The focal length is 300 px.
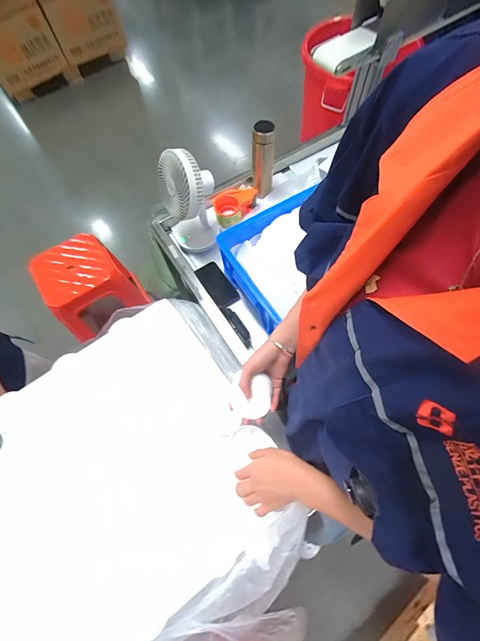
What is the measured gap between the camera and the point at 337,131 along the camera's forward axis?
1066mm

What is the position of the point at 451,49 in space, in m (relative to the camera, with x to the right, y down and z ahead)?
(0.139, -0.178, 0.198)

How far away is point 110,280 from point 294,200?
2.549 ft

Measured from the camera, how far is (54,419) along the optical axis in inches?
26.02

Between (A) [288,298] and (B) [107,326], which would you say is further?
(B) [107,326]

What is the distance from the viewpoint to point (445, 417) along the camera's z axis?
0.18 m

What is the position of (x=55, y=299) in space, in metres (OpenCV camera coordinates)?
(-0.711, -0.081, 1.163)

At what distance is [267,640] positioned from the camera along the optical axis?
0.54 m

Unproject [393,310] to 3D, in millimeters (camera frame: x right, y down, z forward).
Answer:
(108, -7, 212)

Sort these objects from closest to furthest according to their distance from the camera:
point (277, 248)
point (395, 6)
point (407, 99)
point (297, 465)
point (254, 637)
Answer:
1. point (407, 99)
2. point (297, 465)
3. point (254, 637)
4. point (277, 248)
5. point (395, 6)

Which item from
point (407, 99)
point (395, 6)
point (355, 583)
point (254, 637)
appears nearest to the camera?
point (407, 99)

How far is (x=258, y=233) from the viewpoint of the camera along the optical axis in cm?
80.6

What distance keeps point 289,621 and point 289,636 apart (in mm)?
20

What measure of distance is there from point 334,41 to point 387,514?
1.50 metres

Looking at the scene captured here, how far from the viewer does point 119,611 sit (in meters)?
0.52

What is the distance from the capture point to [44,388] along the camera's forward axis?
0.65 meters

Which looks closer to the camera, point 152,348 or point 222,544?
point 222,544

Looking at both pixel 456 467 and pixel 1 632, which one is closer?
pixel 456 467

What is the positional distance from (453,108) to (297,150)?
958 mm

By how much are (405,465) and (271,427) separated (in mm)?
513

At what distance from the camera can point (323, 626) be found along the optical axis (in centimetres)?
109.7

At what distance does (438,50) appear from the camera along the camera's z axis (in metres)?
0.20

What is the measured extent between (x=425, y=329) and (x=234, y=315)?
615 mm
